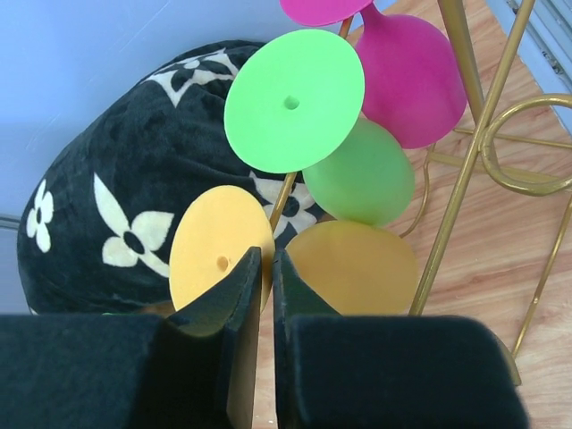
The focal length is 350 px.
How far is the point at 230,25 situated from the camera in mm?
555

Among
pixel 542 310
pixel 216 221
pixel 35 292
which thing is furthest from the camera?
pixel 35 292

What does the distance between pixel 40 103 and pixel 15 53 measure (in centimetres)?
10.4

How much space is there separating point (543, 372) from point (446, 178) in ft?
0.777

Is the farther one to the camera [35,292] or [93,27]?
[35,292]

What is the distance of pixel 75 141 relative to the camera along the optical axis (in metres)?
0.548

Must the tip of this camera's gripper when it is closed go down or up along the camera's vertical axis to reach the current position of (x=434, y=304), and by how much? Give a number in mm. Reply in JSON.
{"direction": "down", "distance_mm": 93}

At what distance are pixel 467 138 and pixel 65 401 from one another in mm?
504

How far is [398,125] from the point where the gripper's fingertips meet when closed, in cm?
16.2

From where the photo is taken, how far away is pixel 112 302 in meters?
0.583

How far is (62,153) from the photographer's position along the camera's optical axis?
572 millimetres

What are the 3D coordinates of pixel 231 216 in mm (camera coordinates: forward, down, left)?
(163, 2, 24)

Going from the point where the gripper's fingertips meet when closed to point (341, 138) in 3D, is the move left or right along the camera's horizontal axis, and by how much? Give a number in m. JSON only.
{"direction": "right", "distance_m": 0.032}

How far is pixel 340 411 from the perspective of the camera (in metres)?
0.028

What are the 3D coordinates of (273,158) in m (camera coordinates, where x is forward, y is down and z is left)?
(0.162, -0.025, 0.004)

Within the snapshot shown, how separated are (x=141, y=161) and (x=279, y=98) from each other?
0.313m

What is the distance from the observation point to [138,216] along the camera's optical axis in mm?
437

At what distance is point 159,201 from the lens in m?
0.420

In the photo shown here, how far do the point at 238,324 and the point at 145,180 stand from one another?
395 millimetres

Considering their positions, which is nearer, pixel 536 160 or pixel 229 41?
pixel 536 160

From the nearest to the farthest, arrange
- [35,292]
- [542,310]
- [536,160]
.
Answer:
[542,310]
[536,160]
[35,292]

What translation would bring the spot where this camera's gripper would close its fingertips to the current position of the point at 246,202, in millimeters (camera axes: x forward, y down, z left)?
(10, -24, 10)

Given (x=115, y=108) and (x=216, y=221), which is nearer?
(x=216, y=221)

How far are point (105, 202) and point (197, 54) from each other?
0.261 m

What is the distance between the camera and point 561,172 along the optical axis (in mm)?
383

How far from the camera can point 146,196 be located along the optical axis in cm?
42.7

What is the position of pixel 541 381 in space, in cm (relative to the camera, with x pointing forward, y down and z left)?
(35.2, 17.2, -26.3)
